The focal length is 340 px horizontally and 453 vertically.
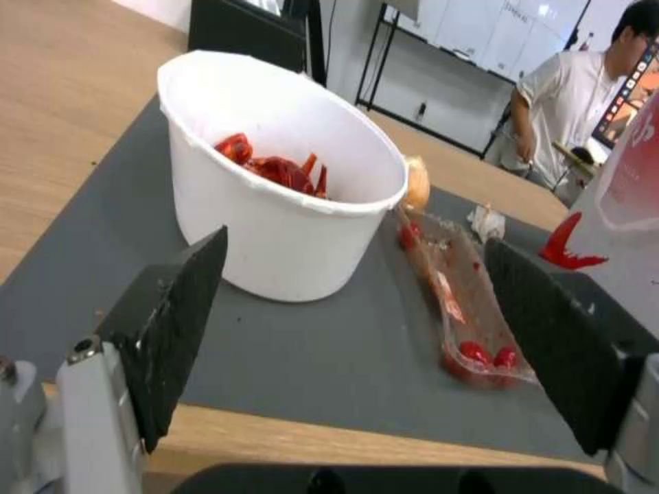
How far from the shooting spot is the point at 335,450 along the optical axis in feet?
0.731

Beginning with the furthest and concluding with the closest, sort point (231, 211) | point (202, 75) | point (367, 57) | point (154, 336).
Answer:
point (367, 57) → point (202, 75) → point (231, 211) → point (154, 336)

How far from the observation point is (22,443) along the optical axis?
68mm

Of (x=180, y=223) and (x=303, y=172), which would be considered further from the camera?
(x=303, y=172)

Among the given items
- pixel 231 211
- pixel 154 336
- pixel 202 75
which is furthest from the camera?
pixel 202 75

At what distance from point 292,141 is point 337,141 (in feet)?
0.182

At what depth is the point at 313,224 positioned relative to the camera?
0.788 feet

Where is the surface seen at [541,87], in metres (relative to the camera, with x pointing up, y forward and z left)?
(0.696, 1.902, -1.223)

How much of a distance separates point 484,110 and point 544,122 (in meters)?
1.295

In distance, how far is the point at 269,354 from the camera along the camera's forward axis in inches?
9.92

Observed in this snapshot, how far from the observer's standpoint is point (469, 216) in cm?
57.6

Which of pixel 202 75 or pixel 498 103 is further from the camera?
pixel 498 103

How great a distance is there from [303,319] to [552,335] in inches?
8.46

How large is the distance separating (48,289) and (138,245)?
65 mm

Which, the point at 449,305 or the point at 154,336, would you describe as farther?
the point at 449,305

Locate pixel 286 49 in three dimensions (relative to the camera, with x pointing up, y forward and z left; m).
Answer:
(0.263, 0.584, 0.074)

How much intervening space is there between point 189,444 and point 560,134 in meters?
2.312

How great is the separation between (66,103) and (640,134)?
661mm

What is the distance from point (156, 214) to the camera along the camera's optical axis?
0.303 meters

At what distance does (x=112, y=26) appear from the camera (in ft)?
1.847

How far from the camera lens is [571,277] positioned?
93 millimetres

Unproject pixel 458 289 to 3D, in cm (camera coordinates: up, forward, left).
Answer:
(-3.6, 40.0, -15.5)

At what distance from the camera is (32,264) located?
22.8 cm
